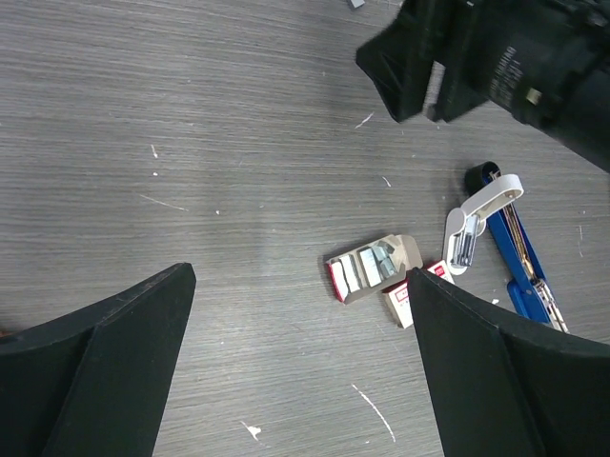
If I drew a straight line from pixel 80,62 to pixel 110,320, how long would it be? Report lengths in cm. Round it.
26 cm
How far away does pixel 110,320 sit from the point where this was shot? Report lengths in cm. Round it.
9 cm
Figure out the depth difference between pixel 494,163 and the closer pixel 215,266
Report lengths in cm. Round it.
6 cm
